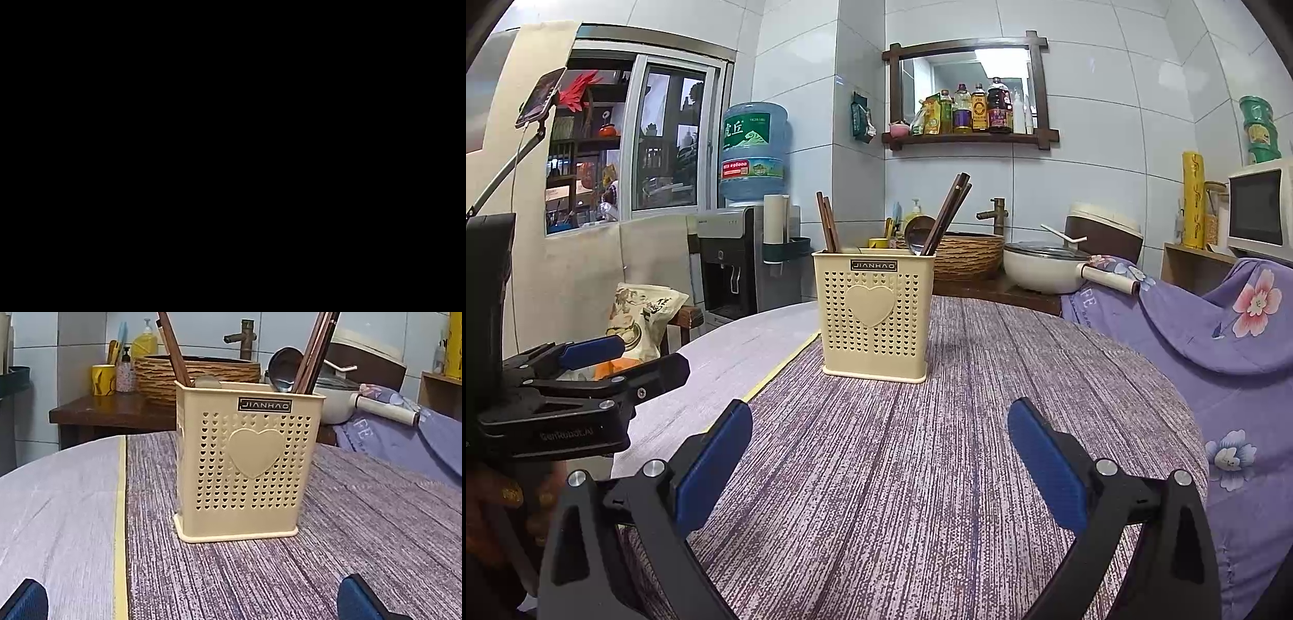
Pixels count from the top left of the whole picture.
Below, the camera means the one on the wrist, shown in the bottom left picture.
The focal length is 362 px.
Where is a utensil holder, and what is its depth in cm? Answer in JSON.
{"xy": [246, 463], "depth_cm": 34.0}
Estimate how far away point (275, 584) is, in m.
0.301
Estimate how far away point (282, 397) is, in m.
0.322
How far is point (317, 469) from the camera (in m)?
0.600
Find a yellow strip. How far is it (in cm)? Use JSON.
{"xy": [123, 581], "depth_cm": 29.6}
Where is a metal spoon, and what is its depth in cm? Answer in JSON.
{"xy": [285, 369], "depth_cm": 37.4}
